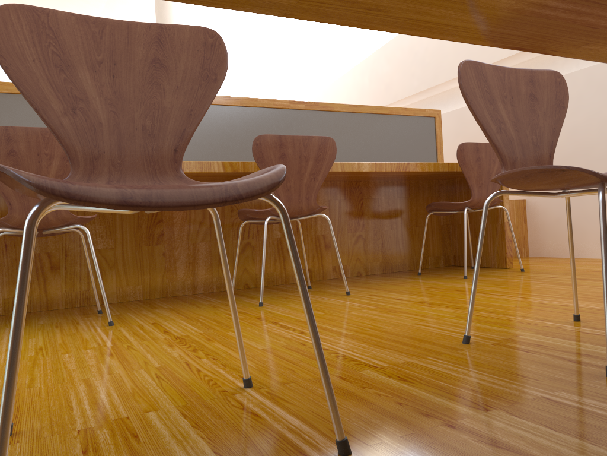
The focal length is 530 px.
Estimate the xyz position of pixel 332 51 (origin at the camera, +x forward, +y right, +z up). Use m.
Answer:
(6.30, 0.35, 2.11)

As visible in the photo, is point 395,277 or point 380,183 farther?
point 380,183

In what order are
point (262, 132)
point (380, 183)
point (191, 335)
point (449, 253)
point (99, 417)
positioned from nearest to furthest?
point (99, 417), point (191, 335), point (262, 132), point (380, 183), point (449, 253)

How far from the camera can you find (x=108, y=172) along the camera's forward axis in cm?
87

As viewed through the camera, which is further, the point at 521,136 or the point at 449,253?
the point at 449,253

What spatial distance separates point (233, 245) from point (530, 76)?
5.68 feet

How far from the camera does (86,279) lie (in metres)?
2.42

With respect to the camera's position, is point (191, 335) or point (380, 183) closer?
point (191, 335)

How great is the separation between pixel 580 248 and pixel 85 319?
300 cm

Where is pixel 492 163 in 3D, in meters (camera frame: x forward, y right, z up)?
(2.73, 0.99, 0.33)

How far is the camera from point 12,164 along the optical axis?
5.62ft

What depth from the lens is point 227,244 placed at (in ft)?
8.94

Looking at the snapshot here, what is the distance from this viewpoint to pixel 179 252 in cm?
261

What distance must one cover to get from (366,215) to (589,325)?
71.1 inches

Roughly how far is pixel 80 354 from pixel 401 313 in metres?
0.98

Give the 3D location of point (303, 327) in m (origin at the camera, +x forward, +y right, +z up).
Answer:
(1.59, 0.00, -0.30)

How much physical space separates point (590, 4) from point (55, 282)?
231 centimetres

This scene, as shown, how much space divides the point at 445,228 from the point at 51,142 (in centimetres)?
242

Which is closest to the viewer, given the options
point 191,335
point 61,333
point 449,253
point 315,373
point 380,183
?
point 315,373

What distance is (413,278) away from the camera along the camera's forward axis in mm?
2775

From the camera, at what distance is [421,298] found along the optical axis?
6.68 feet

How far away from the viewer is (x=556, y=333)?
1.31m

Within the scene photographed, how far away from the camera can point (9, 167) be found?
581 millimetres
